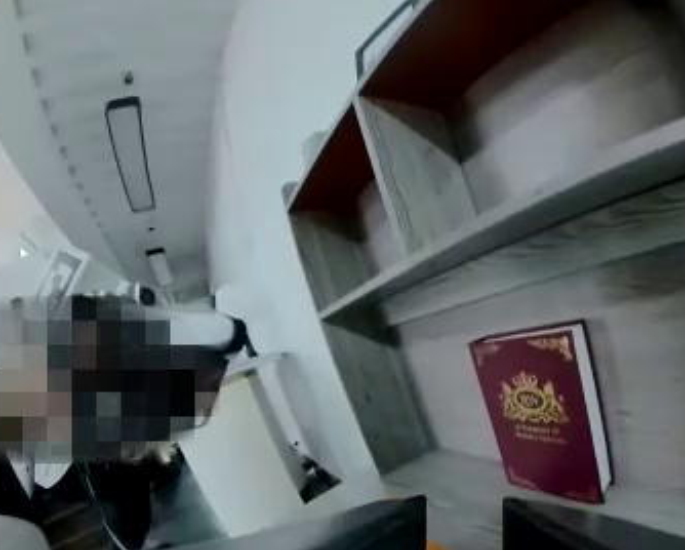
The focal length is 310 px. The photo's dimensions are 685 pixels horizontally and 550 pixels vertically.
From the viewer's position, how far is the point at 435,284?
0.47 metres

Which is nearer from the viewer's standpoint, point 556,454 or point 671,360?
point 671,360

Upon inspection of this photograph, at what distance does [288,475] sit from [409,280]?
1.01 meters

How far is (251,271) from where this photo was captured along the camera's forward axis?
1.78 metres

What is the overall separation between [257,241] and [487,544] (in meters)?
1.44

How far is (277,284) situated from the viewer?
52.42 inches

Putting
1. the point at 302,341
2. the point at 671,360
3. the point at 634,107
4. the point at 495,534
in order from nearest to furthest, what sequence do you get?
the point at 671,360 < the point at 634,107 < the point at 495,534 < the point at 302,341

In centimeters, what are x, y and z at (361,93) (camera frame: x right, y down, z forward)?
(1.1, -21.2, 36.3)

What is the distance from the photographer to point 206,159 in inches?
105.52

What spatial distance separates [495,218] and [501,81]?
0.23m

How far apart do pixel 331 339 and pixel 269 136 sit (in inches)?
32.26

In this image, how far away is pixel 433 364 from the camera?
519mm

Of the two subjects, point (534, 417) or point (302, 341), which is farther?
point (302, 341)

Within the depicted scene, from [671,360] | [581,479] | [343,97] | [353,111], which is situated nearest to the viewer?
[671,360]

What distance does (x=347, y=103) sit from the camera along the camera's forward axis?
1.267 ft

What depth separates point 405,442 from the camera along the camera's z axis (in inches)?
22.46

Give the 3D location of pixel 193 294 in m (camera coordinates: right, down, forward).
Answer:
(-2.258, 0.224, 4.915)

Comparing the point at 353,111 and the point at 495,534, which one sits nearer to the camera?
the point at 495,534

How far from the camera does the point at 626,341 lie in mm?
219

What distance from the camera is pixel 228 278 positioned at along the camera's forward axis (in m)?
2.64

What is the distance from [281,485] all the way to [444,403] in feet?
2.80

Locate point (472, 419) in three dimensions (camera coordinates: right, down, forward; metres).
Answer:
(0.208, 0.240, 0.447)

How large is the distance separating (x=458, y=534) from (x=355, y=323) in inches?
16.39
